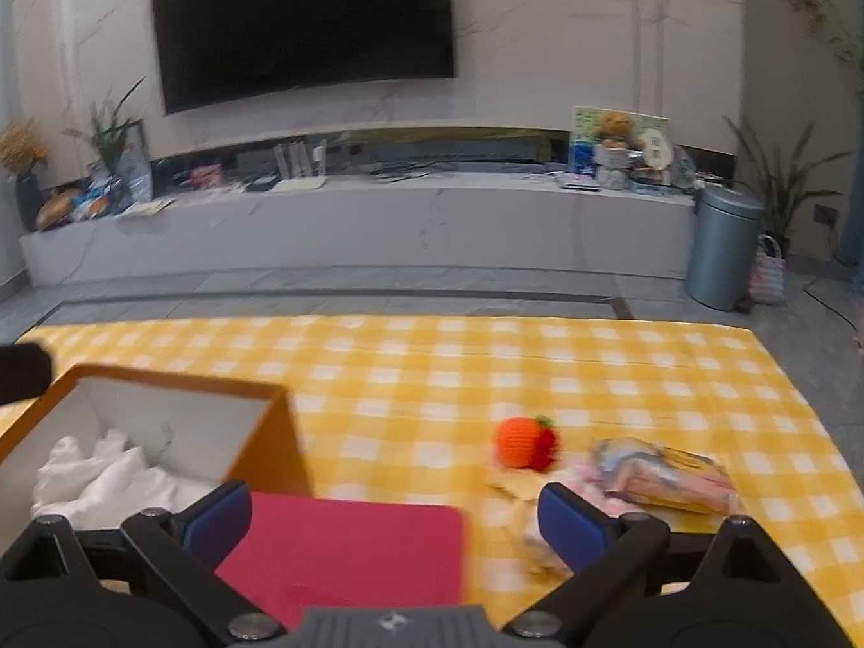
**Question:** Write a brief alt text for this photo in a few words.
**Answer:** Gripper over a checked tablecloth in a living room

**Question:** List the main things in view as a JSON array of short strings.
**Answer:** ["gripper", "open box with white material inside", "red flat panel", "orange and red knitted item", "shiny packet", "checked tablecloth", "television", "long white ledge", "lidded bin", "potted plants"]

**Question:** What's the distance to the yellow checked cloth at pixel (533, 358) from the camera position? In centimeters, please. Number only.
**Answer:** 48.7

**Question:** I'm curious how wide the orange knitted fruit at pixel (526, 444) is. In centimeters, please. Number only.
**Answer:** 5.0

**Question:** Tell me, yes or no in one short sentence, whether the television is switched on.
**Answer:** No, the television screen is dark.

